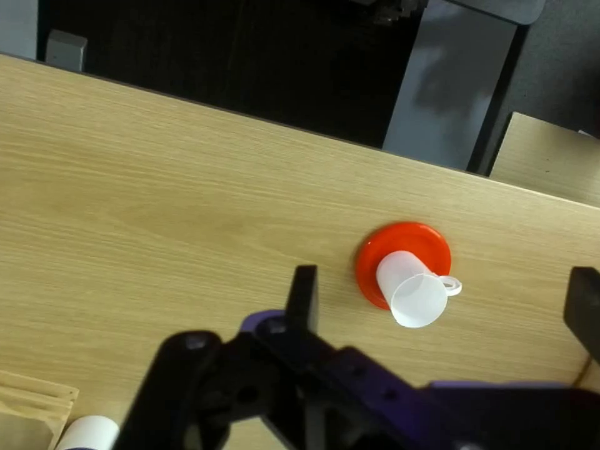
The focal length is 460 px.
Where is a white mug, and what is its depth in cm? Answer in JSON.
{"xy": [417, 291], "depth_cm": 55.2}
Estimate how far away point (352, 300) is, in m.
0.64
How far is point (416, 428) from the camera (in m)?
0.07
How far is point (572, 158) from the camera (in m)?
0.79
